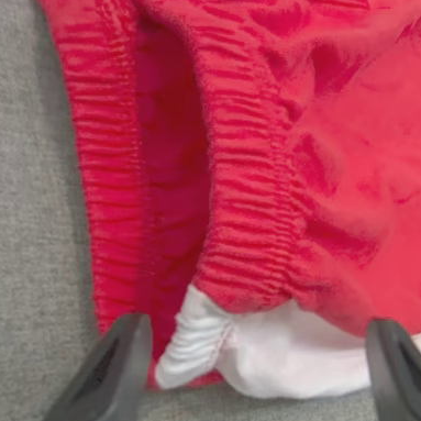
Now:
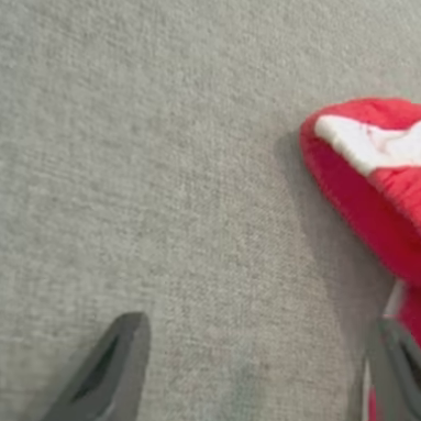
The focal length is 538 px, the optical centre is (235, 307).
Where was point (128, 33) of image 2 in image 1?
out of view
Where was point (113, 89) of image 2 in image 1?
out of view
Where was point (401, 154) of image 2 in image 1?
out of view
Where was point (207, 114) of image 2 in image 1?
out of view
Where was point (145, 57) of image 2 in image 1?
out of view
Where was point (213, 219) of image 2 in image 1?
out of view
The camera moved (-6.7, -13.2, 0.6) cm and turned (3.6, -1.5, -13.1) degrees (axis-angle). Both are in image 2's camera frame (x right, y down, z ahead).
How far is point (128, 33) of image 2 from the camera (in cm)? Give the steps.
In image 1: out of view, so can't triangulate
Depth by eye ≈ 12.6 cm
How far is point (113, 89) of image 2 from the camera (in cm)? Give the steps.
In image 1: out of view, so can't triangulate
Depth by eye ≈ 11.9 cm
